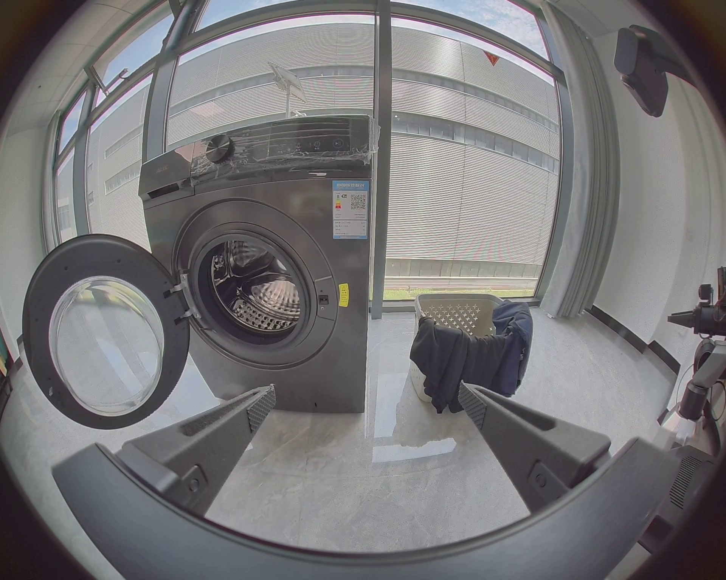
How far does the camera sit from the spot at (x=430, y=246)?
about 1211 mm
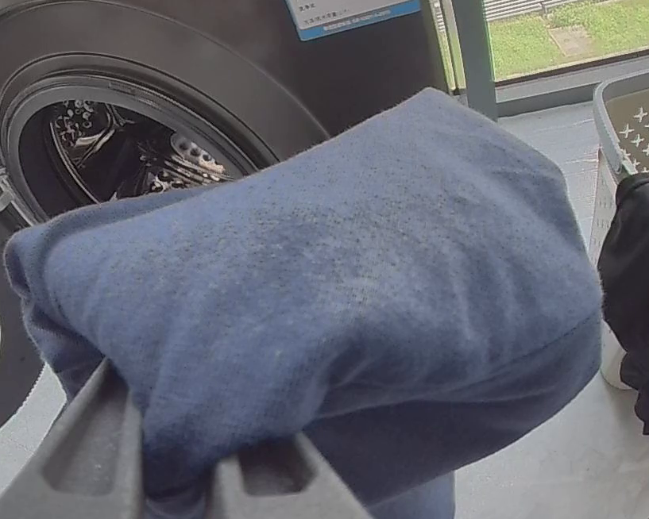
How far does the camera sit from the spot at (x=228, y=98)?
about 258 mm
